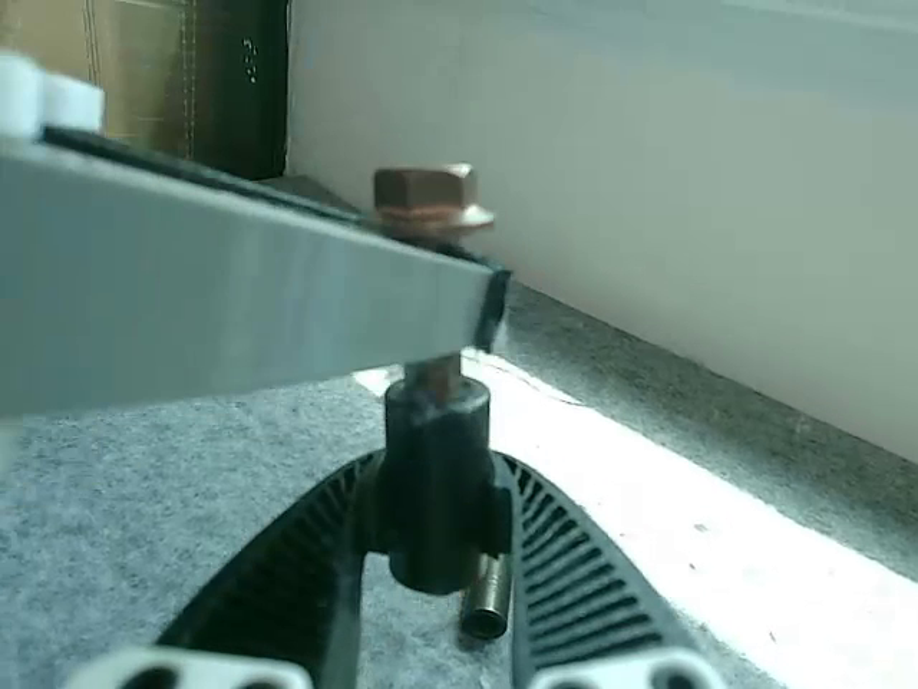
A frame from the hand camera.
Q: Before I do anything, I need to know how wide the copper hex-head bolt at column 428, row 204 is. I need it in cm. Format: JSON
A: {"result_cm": 1.1}
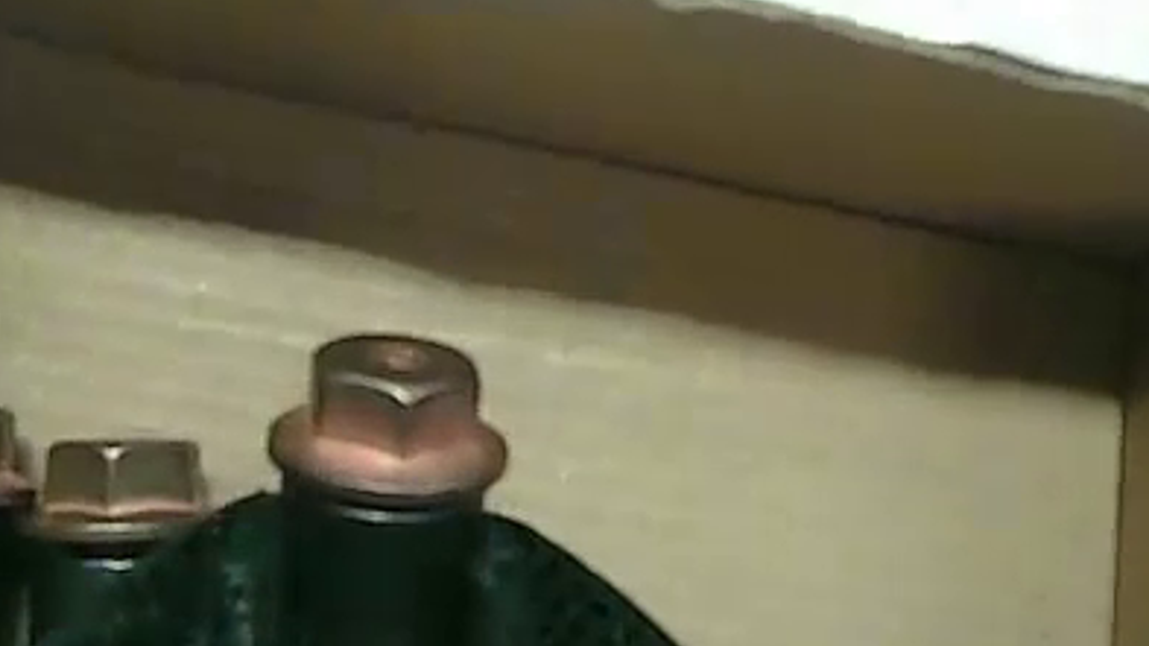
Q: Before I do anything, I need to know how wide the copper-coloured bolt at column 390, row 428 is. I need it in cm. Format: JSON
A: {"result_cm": 1.8}
